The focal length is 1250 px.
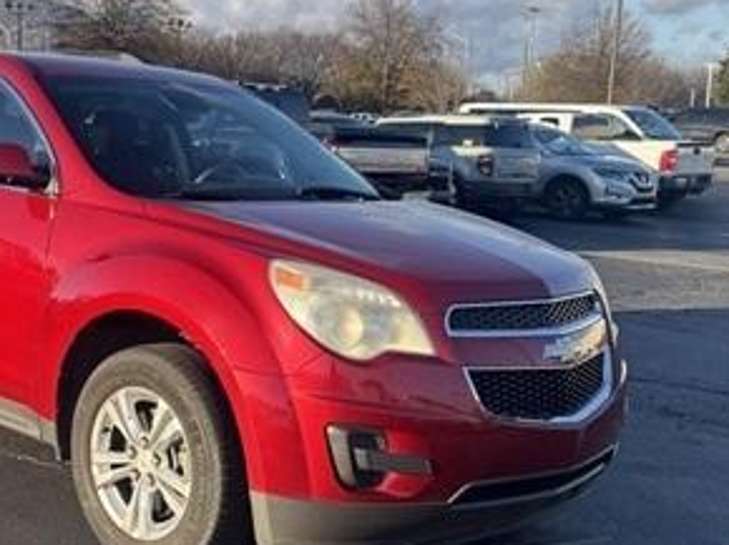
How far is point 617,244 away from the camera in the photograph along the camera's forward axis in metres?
18.2

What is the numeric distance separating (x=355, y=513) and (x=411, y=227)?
4.02 feet

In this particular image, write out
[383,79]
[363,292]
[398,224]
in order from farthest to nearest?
[383,79] → [398,224] → [363,292]

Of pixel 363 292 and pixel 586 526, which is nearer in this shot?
pixel 363 292

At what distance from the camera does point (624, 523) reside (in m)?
5.28

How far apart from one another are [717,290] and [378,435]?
33.1ft

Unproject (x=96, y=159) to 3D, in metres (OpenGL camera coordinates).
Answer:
(-1.02, 0.43, -4.69)

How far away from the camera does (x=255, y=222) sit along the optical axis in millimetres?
4325

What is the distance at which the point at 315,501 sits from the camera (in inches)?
152

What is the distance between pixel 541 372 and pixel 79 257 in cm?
166

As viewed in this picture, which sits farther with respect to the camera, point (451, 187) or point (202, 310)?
point (451, 187)

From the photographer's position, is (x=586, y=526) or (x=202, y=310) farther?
(x=586, y=526)

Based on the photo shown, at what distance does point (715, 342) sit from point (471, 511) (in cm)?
639

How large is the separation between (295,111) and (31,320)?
1690 centimetres

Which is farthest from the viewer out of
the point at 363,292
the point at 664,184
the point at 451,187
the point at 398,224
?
the point at 664,184

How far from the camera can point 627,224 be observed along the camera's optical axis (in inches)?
868

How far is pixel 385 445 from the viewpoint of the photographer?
152 inches

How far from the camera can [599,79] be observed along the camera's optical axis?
7638cm

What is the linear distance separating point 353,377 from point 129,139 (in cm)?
163

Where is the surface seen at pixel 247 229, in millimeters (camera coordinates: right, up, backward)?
(-395, 145, -4224)

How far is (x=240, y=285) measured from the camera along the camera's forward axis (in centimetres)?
403

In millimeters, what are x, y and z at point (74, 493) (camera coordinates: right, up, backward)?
(-1199, -918, -5059)

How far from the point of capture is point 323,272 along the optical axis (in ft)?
13.1
